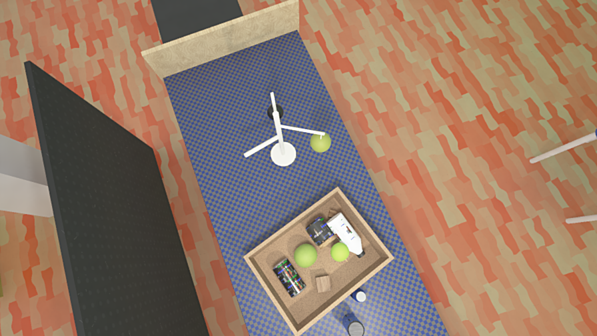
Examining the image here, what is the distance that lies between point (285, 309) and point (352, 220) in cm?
39.2

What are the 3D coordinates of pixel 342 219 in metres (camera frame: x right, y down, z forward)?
(0.151, 0.179, 1.068)

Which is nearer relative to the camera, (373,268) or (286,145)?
(373,268)

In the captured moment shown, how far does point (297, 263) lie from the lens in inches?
42.21

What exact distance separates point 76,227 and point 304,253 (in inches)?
28.32

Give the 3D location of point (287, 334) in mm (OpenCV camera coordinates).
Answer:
(-38, 576, 1069)

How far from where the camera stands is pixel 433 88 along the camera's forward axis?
1.999 metres

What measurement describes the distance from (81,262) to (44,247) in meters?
1.180

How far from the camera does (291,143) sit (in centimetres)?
126.1

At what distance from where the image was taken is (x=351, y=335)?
94.5 cm

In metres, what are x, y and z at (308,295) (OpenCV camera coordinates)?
(0.034, 0.452, 1.100)

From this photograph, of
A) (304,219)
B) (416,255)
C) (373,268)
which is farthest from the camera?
(416,255)

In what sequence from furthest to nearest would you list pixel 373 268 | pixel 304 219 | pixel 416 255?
pixel 416 255 > pixel 304 219 > pixel 373 268

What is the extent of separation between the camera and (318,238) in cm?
108.1

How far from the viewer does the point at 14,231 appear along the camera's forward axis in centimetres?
178.4

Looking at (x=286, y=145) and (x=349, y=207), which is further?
(x=286, y=145)

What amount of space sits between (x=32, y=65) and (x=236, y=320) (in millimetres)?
1423

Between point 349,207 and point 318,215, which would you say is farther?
point 318,215

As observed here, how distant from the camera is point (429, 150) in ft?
6.181

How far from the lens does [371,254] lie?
1135 millimetres

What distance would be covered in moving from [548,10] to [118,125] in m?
2.850

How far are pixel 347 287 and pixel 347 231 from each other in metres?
0.188

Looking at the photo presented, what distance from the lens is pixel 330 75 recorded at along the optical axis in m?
2.035
